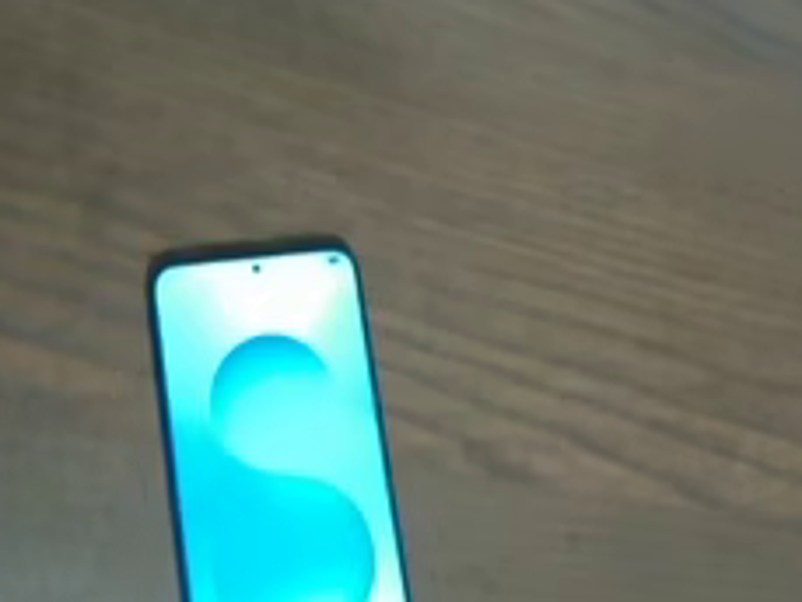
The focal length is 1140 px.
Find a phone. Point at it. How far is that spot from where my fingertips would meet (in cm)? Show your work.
Where the fingertips would meet: at (334, 536), depth ≈ 9.5 cm
Phone: at (278, 460), depth ≈ 37.7 cm
Ahead = object depth - fingertip depth = 37.7 - 9.5 = 28.2 cm
Right of the fingertips ≈ -2.2 cm
Down from the fingertips ≈ 7.4 cm
Total distance = √(ahead² + right² + down²) = √(28.2² + (-2.2)² + 7.4²) = 29.2 cm
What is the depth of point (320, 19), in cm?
43.8
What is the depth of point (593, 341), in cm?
44.2
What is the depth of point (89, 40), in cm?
40.2
